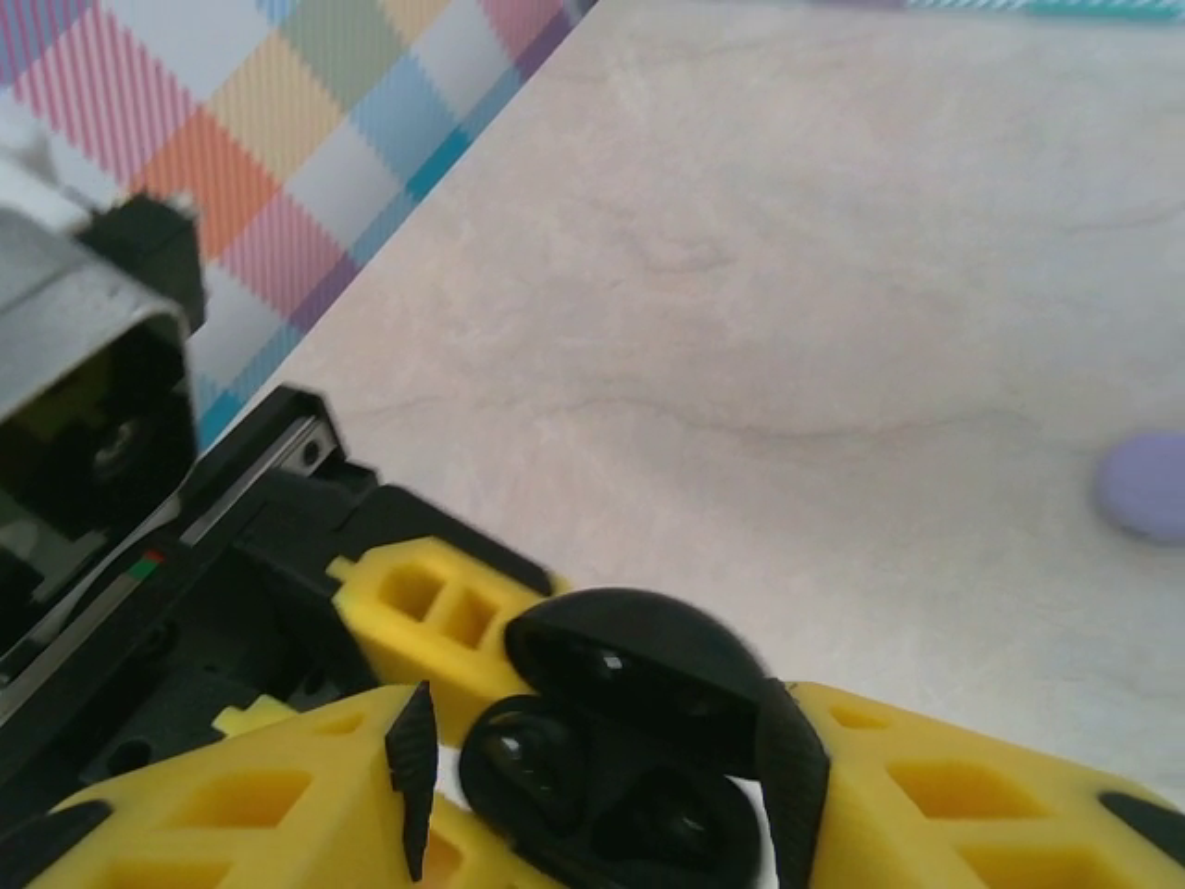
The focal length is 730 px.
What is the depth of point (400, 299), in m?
0.614
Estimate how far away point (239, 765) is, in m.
0.069
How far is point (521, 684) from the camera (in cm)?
12.3
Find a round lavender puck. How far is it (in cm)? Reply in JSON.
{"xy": [1141, 473], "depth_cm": 31.1}
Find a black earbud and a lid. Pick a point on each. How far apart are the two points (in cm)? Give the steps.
Black earbud: at (528, 749), depth ≈ 10.8 cm
Lid: at (639, 658), depth ≈ 10.6 cm
Gap in the image plane ≈ 2.2 cm
Depth gap = 10.8 − 10.6 = 0.2 cm
Straight-line distance = √(gap in the image plane² + depth gap²) = √(2.2² + 0.2²) = 2.2 cm
